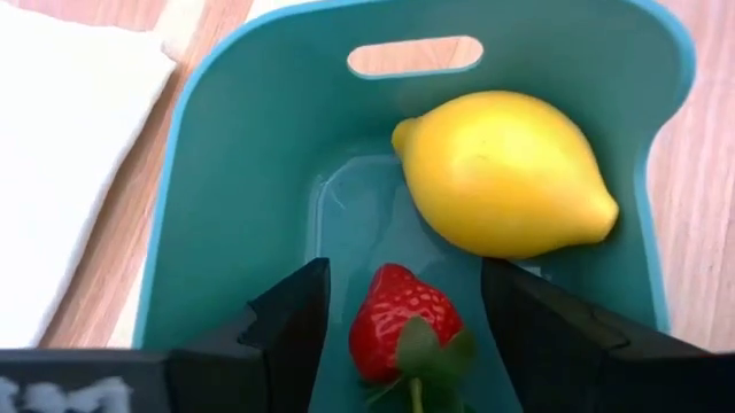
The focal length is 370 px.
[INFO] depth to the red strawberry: 93 mm
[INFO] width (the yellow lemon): 44 mm
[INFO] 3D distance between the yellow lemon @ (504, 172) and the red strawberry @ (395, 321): 45 mm
